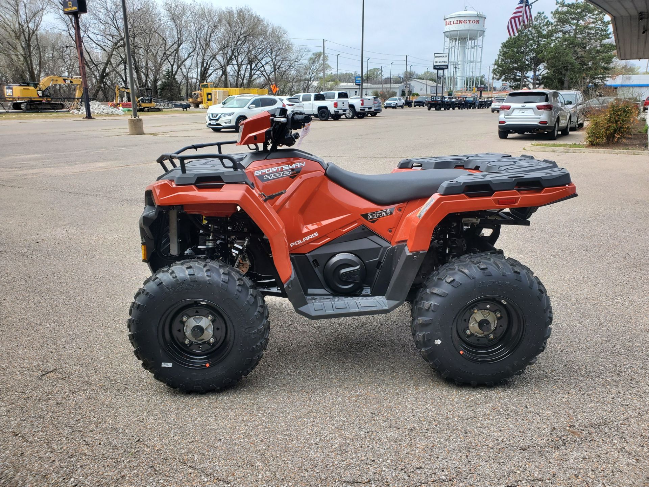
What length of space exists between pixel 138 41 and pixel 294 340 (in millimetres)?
72691

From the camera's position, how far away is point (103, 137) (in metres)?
19.9

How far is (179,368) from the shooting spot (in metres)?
2.93

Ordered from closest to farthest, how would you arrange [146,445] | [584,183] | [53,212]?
[146,445] < [53,212] < [584,183]

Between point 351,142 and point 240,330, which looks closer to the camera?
point 240,330

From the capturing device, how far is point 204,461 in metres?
2.43

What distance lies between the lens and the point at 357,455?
2467mm

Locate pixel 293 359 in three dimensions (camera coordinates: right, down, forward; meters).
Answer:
(-0.22, 0.81, 3.45)

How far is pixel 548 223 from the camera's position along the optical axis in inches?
282

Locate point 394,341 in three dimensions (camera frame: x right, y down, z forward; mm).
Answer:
(528, 737, 3721)

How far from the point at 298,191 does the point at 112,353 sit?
5.95 feet

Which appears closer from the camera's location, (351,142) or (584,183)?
(584,183)

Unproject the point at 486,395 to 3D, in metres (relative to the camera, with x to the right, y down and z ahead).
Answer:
(0.98, 0.92, 2.98)

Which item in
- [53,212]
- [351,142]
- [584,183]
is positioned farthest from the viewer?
[351,142]

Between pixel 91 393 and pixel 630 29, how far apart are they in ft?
53.7

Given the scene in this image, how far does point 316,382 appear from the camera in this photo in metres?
3.15

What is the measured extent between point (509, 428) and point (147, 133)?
2219 cm

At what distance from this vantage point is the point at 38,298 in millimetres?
4539

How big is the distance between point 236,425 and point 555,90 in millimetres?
18890

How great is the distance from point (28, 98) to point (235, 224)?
48.6 m

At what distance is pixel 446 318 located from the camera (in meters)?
2.90

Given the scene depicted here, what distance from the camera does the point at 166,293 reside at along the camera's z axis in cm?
283

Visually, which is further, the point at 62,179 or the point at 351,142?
the point at 351,142
